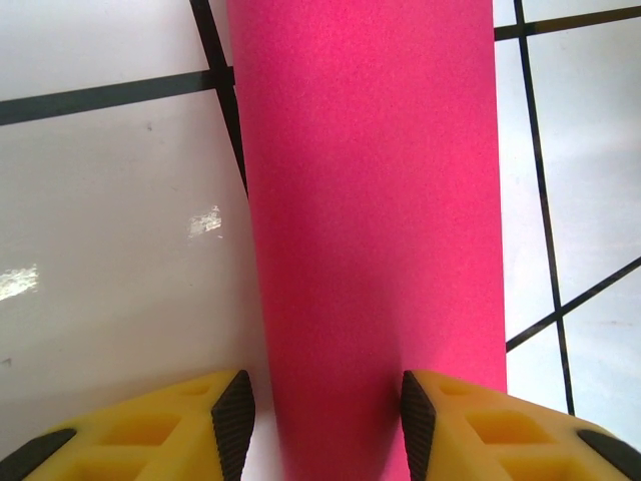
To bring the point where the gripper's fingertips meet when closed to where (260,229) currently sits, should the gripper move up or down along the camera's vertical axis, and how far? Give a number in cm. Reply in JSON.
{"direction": "up", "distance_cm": 3.7}

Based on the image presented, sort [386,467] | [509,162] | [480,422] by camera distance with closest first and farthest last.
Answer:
[480,422] < [386,467] < [509,162]

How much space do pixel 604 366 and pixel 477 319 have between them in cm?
9.2

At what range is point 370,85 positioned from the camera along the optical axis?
0.087 metres

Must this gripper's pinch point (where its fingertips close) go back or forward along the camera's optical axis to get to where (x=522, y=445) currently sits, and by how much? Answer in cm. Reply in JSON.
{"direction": "back", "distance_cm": 3.5}

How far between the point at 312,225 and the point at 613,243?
143mm

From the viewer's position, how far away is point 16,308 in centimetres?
7.3

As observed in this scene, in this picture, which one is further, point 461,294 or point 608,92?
point 608,92

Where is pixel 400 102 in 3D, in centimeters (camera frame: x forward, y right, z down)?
(9.1, 1.9, -3.2)

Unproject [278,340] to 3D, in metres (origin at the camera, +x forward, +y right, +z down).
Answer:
(0.089, -0.009, 0.022)

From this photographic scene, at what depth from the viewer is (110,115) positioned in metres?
0.077

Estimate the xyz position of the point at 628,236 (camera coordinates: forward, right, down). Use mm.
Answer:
(164, 130, -2)

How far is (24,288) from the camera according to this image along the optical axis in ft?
0.239

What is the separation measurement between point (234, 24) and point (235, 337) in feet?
0.222

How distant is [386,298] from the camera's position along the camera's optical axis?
94mm

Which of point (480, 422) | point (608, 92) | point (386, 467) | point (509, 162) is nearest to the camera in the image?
point (480, 422)

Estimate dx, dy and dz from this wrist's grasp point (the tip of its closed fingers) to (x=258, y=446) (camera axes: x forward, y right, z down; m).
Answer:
(0.003, -0.016, 0.016)

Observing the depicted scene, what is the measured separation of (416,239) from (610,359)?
13.0cm

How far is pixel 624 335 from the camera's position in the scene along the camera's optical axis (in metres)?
0.170

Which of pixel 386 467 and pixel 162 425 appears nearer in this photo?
pixel 162 425

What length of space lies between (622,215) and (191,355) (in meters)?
0.173

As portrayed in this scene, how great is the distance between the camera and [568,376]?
6.04 inches

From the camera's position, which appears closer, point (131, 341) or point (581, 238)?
point (131, 341)

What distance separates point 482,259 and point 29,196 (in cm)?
11.0

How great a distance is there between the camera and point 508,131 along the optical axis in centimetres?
12.6

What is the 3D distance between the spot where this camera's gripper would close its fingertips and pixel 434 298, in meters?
0.036

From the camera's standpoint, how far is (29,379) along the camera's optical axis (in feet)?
0.244
